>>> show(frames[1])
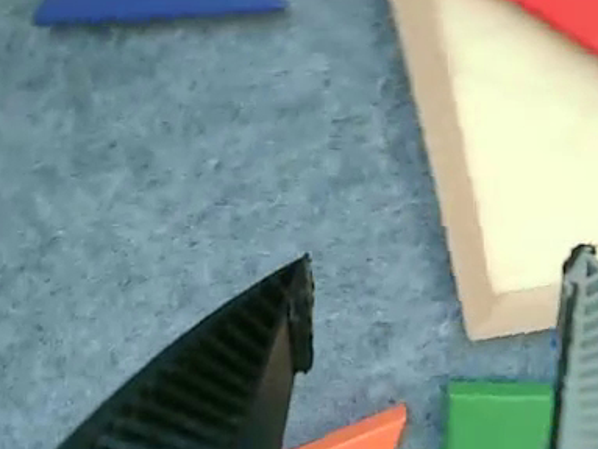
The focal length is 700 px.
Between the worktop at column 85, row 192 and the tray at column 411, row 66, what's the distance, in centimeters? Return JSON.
{"estimate_cm": 10.2}
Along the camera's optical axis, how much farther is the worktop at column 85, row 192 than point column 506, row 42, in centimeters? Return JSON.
{"estimate_cm": 3.2}
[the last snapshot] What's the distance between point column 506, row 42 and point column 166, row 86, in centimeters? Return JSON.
{"estimate_cm": 9.3}
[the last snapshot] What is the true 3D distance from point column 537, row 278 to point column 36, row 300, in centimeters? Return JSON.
{"estimate_cm": 15.2}
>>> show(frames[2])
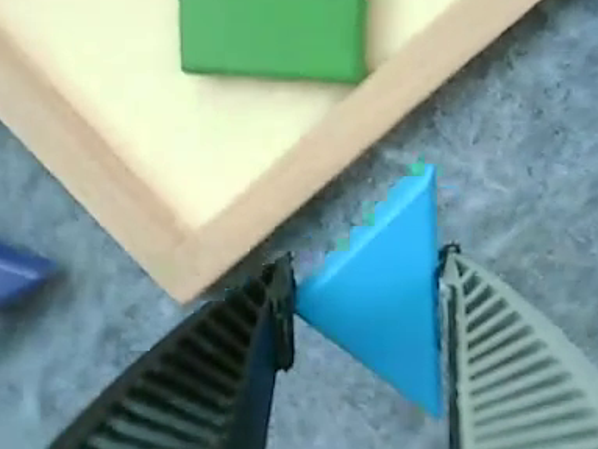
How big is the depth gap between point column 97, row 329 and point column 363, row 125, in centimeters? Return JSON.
{"estimate_cm": 3.6}
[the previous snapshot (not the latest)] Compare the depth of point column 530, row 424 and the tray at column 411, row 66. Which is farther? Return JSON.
{"estimate": "point column 530, row 424"}
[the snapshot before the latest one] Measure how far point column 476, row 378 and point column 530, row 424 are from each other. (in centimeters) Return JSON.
{"estimate_cm": 2.0}
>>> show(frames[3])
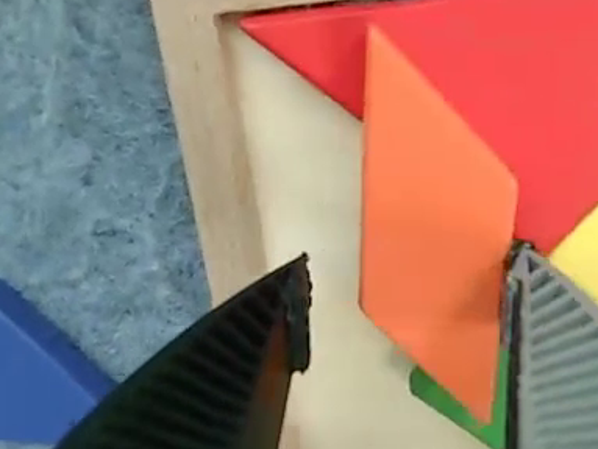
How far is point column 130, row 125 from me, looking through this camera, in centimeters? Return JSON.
{"estimate_cm": 13.5}
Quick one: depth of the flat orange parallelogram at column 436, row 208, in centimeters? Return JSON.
{"estimate_cm": 12.0}
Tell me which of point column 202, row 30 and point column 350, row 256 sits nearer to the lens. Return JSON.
{"estimate": "point column 202, row 30"}
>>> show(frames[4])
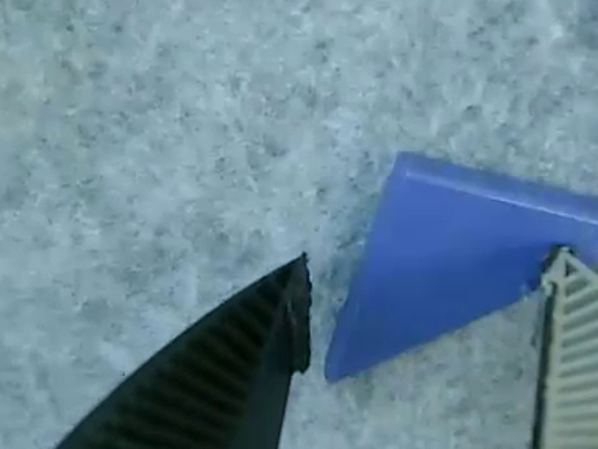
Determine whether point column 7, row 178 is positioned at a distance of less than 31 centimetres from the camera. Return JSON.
{"estimate": true}
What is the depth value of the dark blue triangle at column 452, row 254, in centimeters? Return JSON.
{"estimate_cm": 11.8}
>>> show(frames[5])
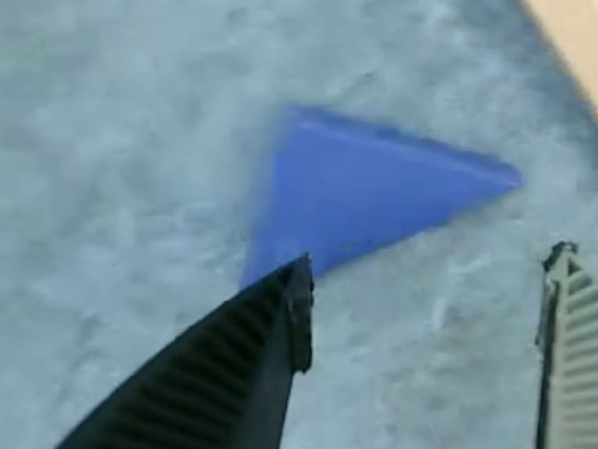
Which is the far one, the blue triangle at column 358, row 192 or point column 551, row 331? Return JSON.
{"estimate": "blue triangle at column 358, row 192"}
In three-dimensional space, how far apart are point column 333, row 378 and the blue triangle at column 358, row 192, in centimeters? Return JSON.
{"estimate_cm": 5.8}
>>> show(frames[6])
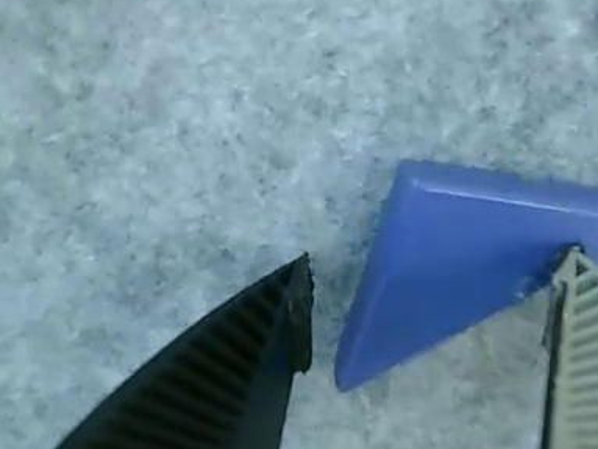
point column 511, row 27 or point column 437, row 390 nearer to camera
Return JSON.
{"estimate": "point column 511, row 27"}
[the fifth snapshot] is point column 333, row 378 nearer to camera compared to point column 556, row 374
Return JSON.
{"estimate": false}
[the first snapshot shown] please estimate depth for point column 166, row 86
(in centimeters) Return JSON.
{"estimate_cm": 19.5}
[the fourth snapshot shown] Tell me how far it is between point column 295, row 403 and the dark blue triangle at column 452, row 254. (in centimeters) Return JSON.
{"estimate_cm": 5.0}
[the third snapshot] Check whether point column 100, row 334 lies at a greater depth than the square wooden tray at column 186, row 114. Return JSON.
{"estimate": true}
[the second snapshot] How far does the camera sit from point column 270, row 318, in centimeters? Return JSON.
{"estimate_cm": 11.3}
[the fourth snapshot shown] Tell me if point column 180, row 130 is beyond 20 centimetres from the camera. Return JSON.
{"estimate": false}
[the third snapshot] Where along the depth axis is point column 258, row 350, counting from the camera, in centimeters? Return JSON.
{"estimate_cm": 10.6}
